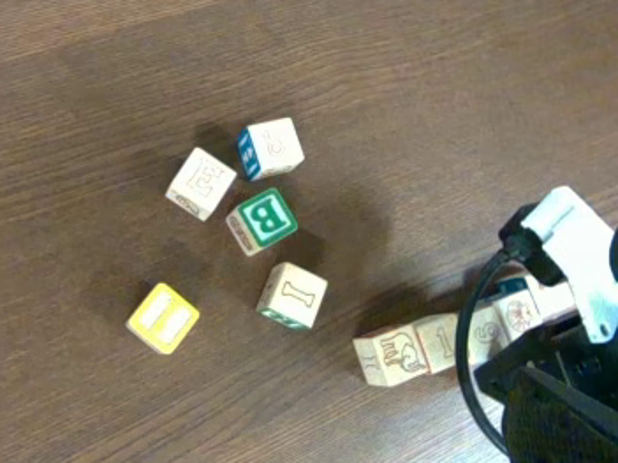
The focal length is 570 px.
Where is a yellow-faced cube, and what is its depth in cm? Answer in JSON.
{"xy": [162, 321], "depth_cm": 32.0}
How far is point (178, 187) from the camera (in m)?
0.34
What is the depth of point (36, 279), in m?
0.34
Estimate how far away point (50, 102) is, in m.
0.37
